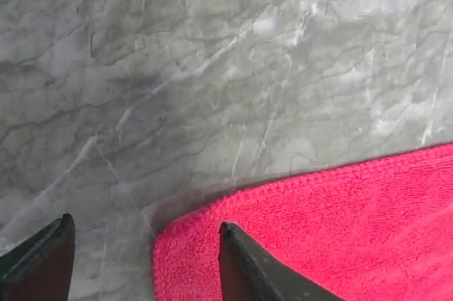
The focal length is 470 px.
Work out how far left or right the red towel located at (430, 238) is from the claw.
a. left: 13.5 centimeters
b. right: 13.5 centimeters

b

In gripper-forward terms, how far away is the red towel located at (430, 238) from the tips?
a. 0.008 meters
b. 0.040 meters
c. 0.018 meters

b

